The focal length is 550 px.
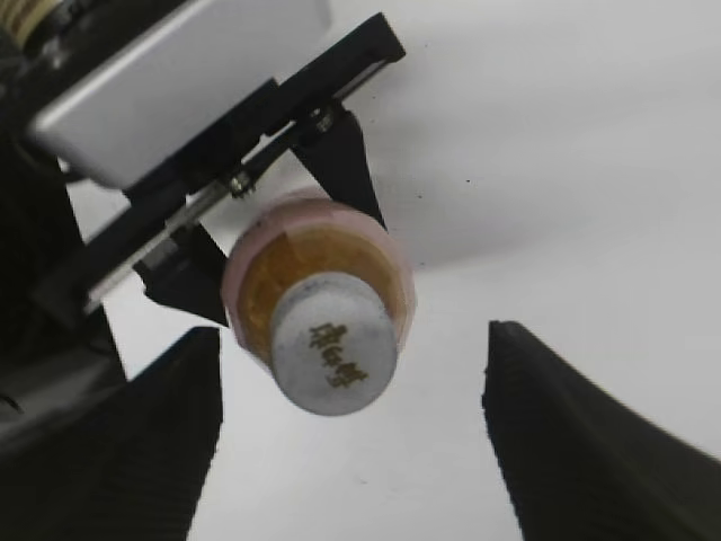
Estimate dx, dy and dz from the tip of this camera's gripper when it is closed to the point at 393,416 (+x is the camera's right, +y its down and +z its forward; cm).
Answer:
(2.0, 7.9, 22.7)

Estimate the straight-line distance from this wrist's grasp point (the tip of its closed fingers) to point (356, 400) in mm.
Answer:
9

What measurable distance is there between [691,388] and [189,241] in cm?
32.5

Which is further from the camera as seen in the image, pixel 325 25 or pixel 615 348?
pixel 615 348

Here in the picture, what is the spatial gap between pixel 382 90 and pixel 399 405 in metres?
0.193

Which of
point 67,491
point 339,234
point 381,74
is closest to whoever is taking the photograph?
point 67,491

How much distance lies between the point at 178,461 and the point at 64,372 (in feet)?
3.057

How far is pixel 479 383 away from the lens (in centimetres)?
34.9

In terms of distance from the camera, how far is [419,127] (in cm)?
33.0

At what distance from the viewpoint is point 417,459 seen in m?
0.352

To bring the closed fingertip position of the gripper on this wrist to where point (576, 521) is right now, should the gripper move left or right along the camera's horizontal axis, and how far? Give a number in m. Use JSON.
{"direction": "right", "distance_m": 0.031}

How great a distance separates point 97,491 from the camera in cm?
6.5

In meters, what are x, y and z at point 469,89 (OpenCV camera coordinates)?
(0.063, -0.095, 0.329)

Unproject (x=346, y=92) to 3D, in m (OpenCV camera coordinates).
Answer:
(-0.006, -0.058, 0.203)

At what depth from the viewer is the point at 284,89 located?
181mm

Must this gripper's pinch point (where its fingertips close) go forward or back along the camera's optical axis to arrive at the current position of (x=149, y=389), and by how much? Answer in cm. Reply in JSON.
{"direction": "back", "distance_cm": 3.1}

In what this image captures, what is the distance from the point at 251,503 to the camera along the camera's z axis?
0.350 metres

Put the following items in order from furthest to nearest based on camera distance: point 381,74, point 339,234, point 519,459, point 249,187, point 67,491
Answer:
point 381,74, point 249,187, point 339,234, point 519,459, point 67,491

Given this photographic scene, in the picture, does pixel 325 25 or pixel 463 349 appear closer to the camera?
pixel 325 25

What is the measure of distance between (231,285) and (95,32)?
75 mm

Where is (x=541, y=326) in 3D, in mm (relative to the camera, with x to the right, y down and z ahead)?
(111, 48, 347)

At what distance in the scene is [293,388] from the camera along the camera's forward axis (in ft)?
0.371

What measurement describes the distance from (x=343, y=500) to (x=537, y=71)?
290mm

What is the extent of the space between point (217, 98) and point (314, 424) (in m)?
0.270

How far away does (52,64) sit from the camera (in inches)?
4.32

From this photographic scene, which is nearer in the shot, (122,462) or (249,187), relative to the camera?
(122,462)

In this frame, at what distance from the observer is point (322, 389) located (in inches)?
4.46
